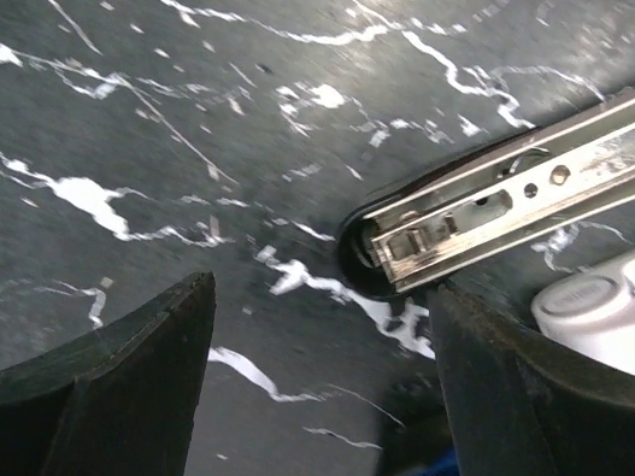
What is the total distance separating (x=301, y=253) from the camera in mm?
165

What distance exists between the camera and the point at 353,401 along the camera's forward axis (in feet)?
0.57

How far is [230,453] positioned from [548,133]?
0.15m

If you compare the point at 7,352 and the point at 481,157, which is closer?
the point at 481,157

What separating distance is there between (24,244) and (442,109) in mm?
144

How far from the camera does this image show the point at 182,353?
0.390 ft

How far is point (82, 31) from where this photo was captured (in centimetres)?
15.9

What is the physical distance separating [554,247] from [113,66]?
0.15m

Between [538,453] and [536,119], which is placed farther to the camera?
[536,119]

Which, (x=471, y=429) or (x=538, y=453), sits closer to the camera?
(x=538, y=453)

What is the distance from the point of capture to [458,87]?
14.8 cm

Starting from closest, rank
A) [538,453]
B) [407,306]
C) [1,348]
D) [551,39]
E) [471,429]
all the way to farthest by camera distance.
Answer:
[538,453]
[471,429]
[551,39]
[407,306]
[1,348]

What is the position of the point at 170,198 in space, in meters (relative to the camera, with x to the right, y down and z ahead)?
(-0.047, -0.013, 0.167)

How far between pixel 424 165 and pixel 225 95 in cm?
6.4

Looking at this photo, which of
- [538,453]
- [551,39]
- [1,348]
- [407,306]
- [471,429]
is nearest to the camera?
[538,453]

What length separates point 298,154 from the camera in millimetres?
159

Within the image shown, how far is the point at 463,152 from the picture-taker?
152 millimetres

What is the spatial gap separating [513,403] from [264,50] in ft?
0.39

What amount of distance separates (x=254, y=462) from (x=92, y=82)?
0.14 metres

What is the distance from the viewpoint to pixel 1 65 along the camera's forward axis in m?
0.17

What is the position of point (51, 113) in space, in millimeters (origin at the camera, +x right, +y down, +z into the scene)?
(-85, -40, 166)

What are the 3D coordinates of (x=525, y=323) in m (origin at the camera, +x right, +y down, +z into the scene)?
(0.065, 0.026, 0.160)

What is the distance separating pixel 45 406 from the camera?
0.207 feet
